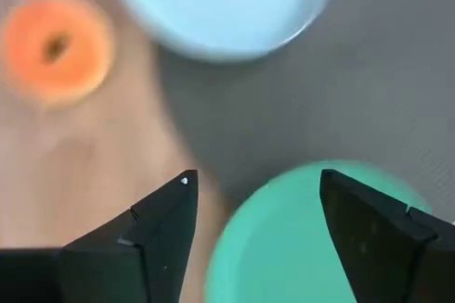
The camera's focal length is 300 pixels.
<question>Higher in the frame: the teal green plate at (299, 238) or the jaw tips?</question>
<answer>The jaw tips.</answer>
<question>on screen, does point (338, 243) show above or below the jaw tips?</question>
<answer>Below.</answer>
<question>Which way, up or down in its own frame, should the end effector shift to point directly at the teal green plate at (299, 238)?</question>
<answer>Down.</answer>
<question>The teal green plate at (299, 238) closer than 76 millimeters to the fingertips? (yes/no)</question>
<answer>No.</answer>
